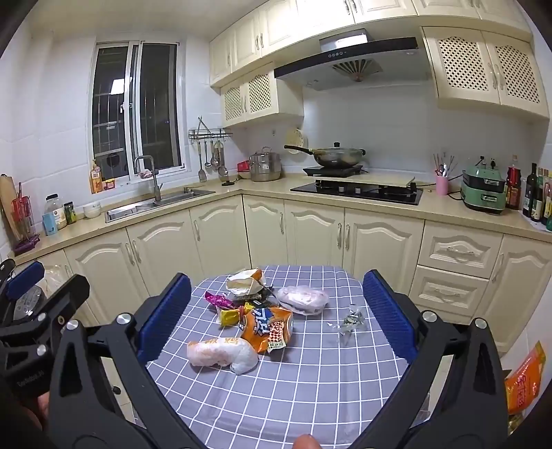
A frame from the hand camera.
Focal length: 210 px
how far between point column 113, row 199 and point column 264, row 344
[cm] Around 167.5 cm.
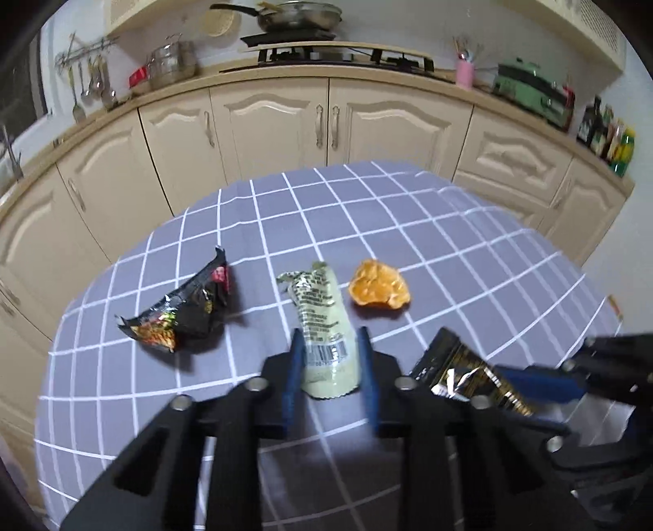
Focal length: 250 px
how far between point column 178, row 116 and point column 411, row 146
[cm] Around 83.6 cm.
